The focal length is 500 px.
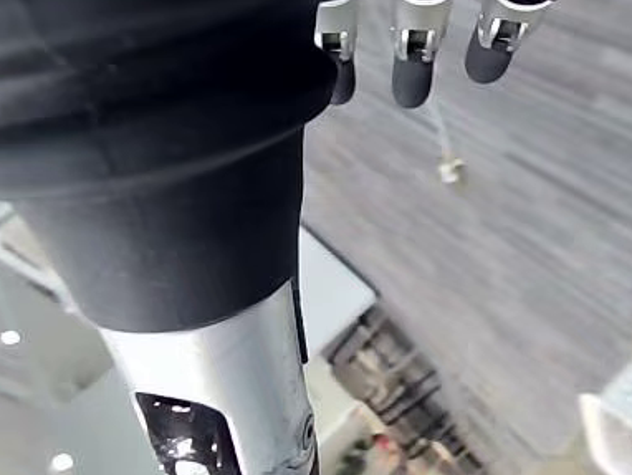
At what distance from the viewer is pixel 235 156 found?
0.057 m

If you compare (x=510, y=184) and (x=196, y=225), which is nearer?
(x=196, y=225)

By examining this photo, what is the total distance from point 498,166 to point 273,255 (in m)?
1.472

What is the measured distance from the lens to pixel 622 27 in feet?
2.620

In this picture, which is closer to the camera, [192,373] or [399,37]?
[192,373]

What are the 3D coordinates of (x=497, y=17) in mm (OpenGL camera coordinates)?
(53, 64, -138)

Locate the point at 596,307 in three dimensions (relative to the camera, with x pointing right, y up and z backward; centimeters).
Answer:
(88.3, -21.7, -151.9)

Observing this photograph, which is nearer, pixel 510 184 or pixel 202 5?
pixel 202 5

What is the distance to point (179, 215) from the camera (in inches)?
2.34

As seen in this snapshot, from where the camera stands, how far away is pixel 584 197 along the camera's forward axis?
1193 millimetres

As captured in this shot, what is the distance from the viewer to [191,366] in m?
0.070

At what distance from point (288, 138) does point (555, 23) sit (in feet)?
3.421

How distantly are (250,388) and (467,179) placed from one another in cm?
165.0

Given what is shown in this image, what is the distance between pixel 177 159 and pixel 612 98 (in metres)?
1.072

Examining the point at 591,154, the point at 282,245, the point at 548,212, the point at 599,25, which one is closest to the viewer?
the point at 282,245

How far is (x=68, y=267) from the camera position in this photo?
0.065m

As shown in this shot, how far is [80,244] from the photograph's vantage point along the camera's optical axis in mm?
60

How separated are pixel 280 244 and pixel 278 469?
1.70 inches

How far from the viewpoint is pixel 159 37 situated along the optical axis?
4.7 cm

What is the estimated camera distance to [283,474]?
0.294 feet

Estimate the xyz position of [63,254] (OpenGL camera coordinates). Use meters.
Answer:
(-0.030, -0.002, -0.063)

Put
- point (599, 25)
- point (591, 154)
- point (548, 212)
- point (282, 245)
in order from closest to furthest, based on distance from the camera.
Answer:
1. point (282, 245)
2. point (599, 25)
3. point (591, 154)
4. point (548, 212)

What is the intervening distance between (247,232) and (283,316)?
16 mm
